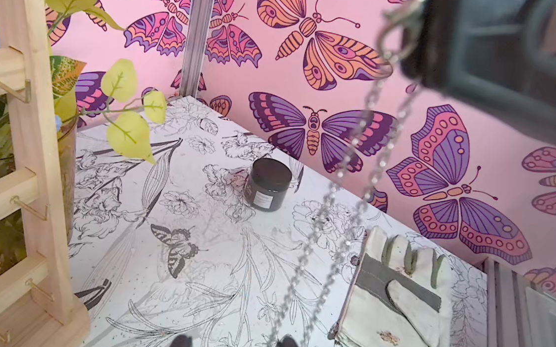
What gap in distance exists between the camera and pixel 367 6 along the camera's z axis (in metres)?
0.61

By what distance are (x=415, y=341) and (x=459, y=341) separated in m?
0.08

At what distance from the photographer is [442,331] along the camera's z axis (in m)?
0.50

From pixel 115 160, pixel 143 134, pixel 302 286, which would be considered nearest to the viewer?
pixel 143 134

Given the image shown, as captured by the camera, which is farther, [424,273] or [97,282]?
[424,273]

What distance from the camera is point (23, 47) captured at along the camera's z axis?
185 mm

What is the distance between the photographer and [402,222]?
2.431 feet

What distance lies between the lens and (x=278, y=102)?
30.15 inches

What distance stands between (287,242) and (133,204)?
248 millimetres

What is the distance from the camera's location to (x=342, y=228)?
612 mm

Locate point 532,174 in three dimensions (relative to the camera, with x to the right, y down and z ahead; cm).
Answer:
(40.9, 0.1, 60.3)

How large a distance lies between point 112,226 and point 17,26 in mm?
317

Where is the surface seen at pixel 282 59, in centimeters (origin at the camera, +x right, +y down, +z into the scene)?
(0.5, -23.2, 72.2)

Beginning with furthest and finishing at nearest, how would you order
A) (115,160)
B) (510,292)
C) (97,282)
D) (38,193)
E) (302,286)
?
(510,292)
(115,160)
(302,286)
(97,282)
(38,193)

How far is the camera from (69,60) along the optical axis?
237 millimetres

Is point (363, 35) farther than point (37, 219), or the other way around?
point (363, 35)

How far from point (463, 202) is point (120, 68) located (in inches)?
24.77

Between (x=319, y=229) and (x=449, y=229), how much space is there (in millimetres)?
283

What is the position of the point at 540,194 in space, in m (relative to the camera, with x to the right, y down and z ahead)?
(0.424, 0.031, 0.609)

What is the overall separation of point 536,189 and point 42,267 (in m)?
0.71

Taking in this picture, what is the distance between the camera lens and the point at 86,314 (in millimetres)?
337

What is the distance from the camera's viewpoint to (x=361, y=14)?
2.035ft

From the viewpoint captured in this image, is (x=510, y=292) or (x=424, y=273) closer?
(x=424, y=273)
